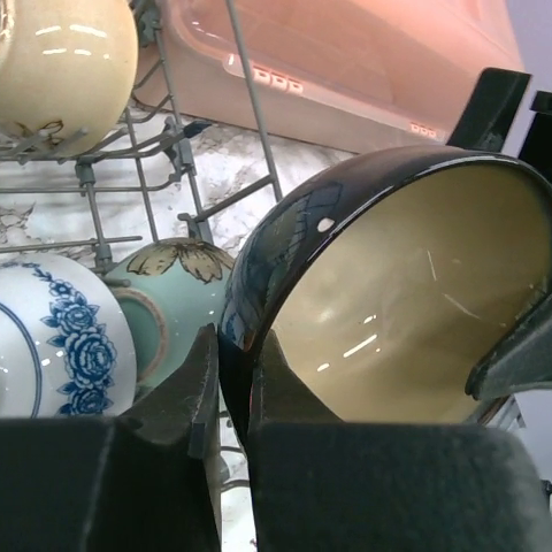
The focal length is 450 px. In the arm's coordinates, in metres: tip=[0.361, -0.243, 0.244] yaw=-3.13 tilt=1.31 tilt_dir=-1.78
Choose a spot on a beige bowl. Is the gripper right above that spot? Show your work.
Beige bowl: at (37, 66)
Spot straight below the gripper: (121, 374)
Offset right in the picture ≈ -0.064 m
Offset up in the picture ≈ 0.154 m
Picture right, in the arm's axes = (cos(yaw), sin(yaw)) = (cos(-3.13), sin(-3.13)) = (-1.000, -0.012)
Picture up, in the arm's axes = (-sin(yaw), cos(yaw)) = (0.012, -1.000)
Move = offset right * picture right + offset up * picture up = -0.064 * (-1.000, -0.012) + 0.154 * (0.012, -1.000) = (0.066, -0.153) m
Goal = tip + move = (0.361, -0.243) + (0.066, -0.153) = (0.427, -0.396) m
Length of the move = sqrt(0.066^2 + (-0.153)^2) = 0.167 m
Lined up (within 0.02 m)? 0.167 >= 0.02, so no
